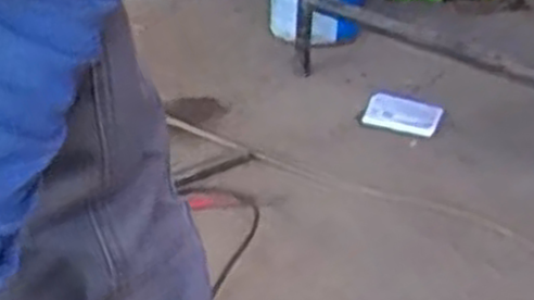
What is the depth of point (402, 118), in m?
1.274
